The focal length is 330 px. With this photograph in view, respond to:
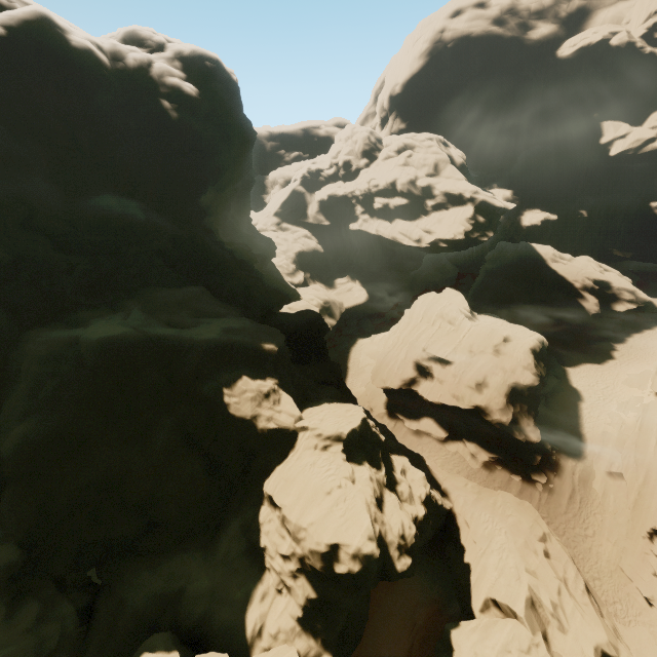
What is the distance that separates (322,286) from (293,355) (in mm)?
23935

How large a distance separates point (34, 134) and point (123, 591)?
28.6m

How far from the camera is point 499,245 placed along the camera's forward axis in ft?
181

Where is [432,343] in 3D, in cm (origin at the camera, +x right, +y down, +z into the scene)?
(1053, 150, 3319)

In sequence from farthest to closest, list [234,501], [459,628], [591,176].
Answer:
[591,176] → [234,501] → [459,628]

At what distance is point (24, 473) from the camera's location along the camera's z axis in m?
14.6

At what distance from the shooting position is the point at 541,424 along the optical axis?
29.8 metres

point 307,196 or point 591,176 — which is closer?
point 307,196

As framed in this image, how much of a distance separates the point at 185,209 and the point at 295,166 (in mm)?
48493

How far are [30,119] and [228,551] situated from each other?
30.4m

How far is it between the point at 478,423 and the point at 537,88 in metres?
80.7

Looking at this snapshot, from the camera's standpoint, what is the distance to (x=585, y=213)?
6275cm

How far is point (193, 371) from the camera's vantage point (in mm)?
19391

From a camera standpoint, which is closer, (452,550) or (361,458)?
(361,458)

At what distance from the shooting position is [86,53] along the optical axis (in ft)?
83.2

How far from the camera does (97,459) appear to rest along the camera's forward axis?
15.9 m

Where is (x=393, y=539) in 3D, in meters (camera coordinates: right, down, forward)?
(2.90, 9.37, 14.59)

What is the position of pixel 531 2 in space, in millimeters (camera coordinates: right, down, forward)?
(45633, -73360, 73938)

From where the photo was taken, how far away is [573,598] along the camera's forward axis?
54.3 ft

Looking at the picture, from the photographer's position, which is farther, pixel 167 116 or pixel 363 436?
pixel 167 116

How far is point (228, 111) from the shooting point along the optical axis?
30922 mm

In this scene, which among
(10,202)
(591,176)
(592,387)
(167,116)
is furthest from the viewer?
(591,176)

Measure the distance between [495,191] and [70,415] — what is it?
262 ft
